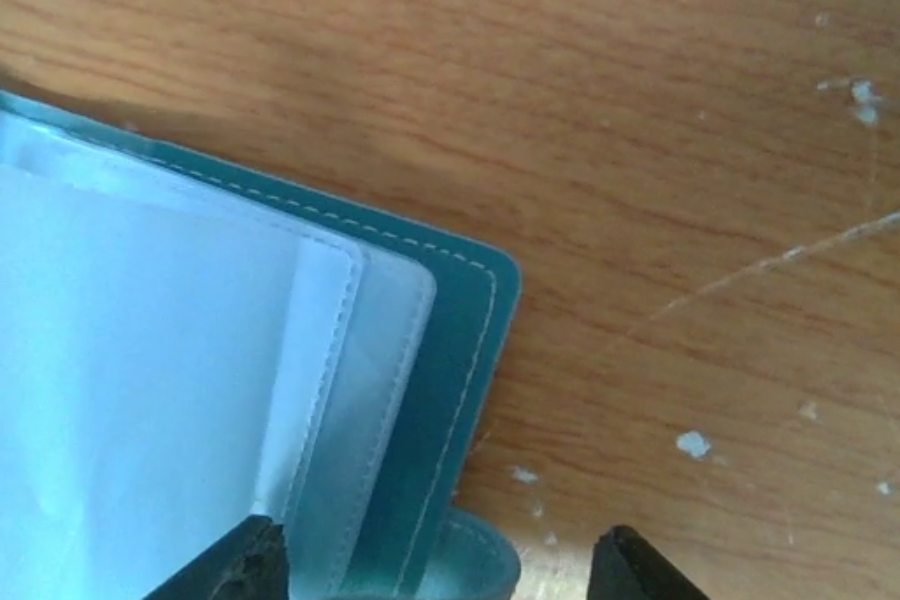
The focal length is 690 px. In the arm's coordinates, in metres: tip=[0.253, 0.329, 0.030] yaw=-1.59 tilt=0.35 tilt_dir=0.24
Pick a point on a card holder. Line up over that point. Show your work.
Card holder: pixel (411, 553)
Where the gripper would land: (446, 551)
Offset right in the image ≈ -0.006 m
Offset up in the image ≈ -0.004 m
Image right, in the arm's axes = (cos(yaw), sin(yaw)) = (cos(-1.59), sin(-1.59)) = (-0.019, -1.000)
Image up, in the arm's axes = (-sin(yaw), cos(yaw)) = (1.000, -0.019)
Move = offset right × image right + offset up × image up = -0.006 × (-0.019, -1.000) + (-0.004) × (1.000, -0.019) = (-0.004, 0.006) m
New position = tip + move = (0.253, 0.329) + (-0.004, 0.006) = (0.249, 0.335) m
Distance to move = √((-0.004)² + 0.006²) = 0.007 m
Lined up before the move (within 0.02 m)? 0.007 < 0.02, so yes
